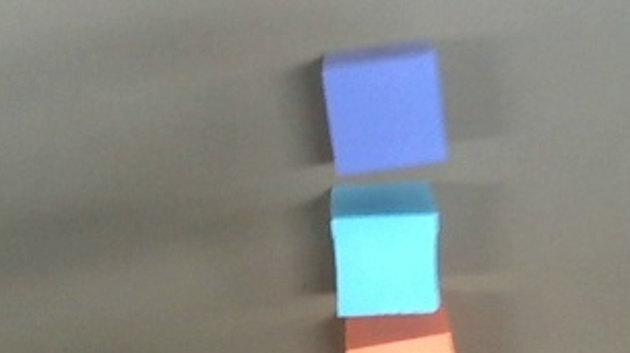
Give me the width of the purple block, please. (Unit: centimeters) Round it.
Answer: 6
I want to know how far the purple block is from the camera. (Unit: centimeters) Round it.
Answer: 43
